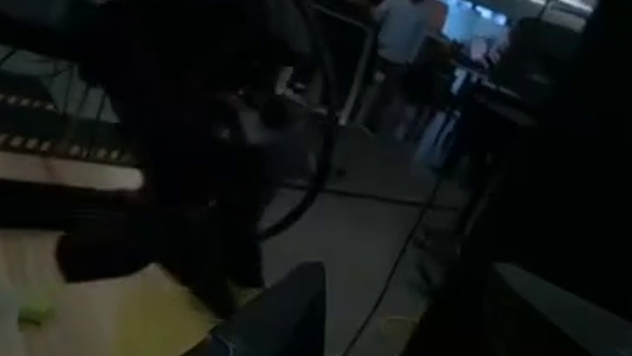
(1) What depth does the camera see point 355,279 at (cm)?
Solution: The depth is 269.9 centimeters.
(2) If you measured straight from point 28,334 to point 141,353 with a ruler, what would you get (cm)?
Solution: Roughly 9.8 centimeters in a straight line.
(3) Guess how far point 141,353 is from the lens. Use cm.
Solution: 48.8 centimeters from the camera.
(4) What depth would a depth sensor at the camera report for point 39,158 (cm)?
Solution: Estimated at 76.2 centimeters.
